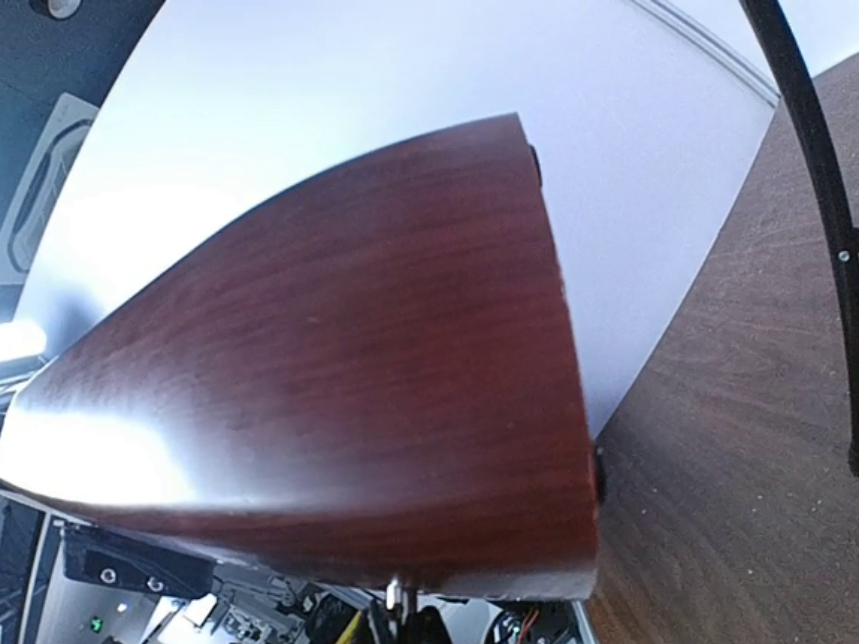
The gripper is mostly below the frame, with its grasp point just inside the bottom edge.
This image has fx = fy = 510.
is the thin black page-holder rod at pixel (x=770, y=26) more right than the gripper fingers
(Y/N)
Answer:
Y
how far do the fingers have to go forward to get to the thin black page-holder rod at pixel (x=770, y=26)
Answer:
7.6 cm
